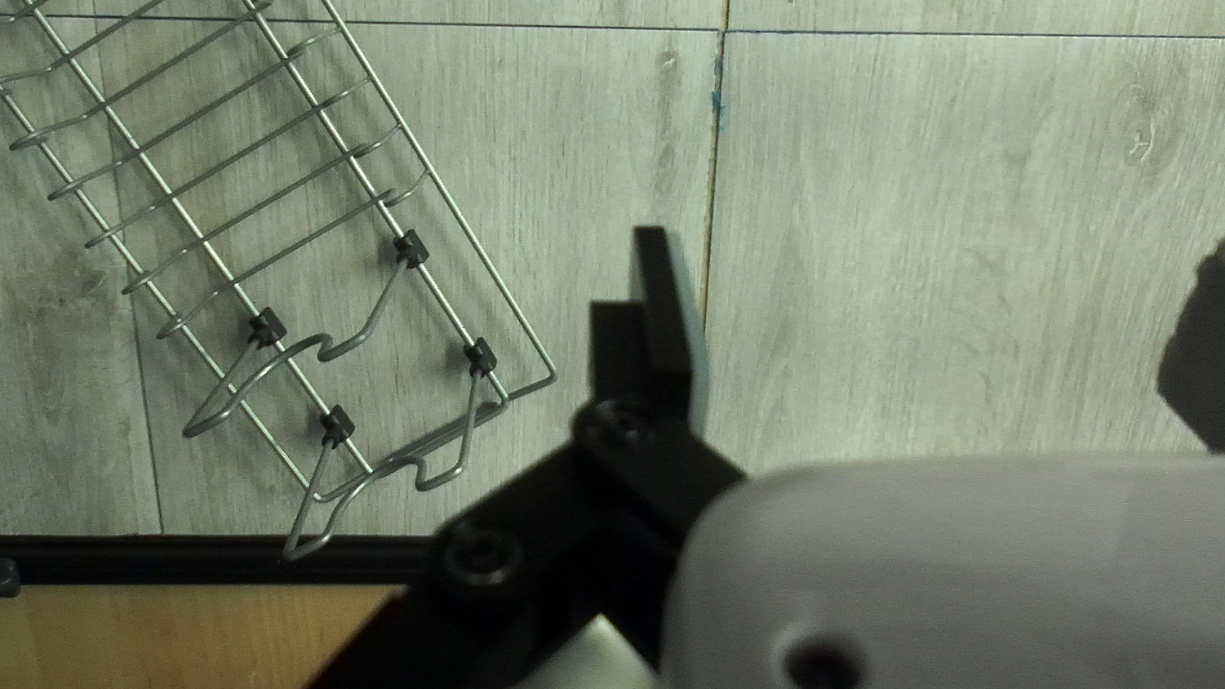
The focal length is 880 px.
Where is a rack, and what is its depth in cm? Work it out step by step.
Pixel: (275, 353)
Edge pixels: (85, 244), (365, 55)
Size in pixels = sqrt((365 - 85)^2 + (244 - 55)^2) = 338 px
Actual size ≈ 17.6 cm
Depth = focal length * actual size / size in pixels = 880 * 17.6 / 338 = 45.8 cm
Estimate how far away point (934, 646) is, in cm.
6.7
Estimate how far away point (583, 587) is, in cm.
10.5
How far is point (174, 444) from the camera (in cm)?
49.9
